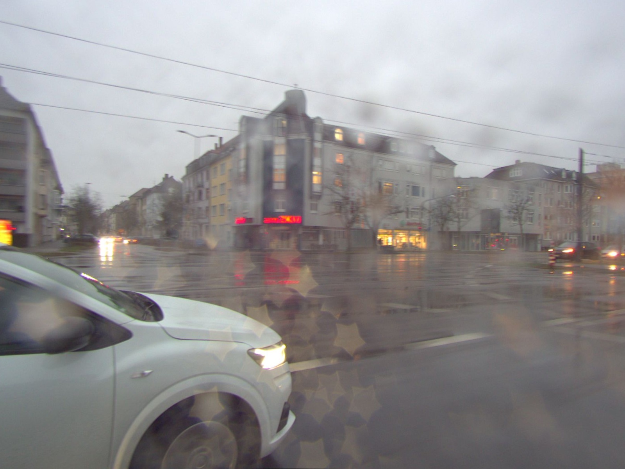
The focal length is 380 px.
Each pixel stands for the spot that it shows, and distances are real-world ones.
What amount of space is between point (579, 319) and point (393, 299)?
11.6ft

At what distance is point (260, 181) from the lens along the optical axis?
47.9 metres

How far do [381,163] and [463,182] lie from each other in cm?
1410

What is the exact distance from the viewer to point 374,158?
56214 mm

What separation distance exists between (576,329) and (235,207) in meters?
48.4

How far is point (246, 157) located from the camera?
48.9m

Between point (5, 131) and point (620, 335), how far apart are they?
164 feet

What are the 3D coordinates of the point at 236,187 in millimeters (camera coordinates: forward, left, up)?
(52404, 10469, 6175)

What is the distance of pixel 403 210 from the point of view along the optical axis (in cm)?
5932

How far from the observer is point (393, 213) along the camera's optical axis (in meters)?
58.4

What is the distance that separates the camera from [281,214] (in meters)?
47.4

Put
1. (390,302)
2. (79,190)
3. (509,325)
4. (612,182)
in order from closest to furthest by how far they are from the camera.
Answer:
(390,302)
(509,325)
(612,182)
(79,190)

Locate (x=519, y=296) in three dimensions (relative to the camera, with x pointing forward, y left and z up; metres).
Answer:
(25.03, -13.13, -3.80)

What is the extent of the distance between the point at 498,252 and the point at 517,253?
3.51 feet

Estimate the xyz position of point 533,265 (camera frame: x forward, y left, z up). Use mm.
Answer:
(24925, -13910, -1903)

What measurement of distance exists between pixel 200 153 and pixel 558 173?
73.4 metres

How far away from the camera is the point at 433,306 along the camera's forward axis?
8.42 meters

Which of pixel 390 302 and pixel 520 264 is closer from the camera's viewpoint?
pixel 390 302

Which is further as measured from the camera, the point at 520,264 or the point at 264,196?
the point at 264,196

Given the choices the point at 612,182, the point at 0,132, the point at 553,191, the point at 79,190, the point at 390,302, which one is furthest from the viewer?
the point at 553,191

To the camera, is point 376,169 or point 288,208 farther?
point 376,169

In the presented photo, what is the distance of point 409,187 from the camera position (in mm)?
60051

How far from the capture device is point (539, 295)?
24620mm
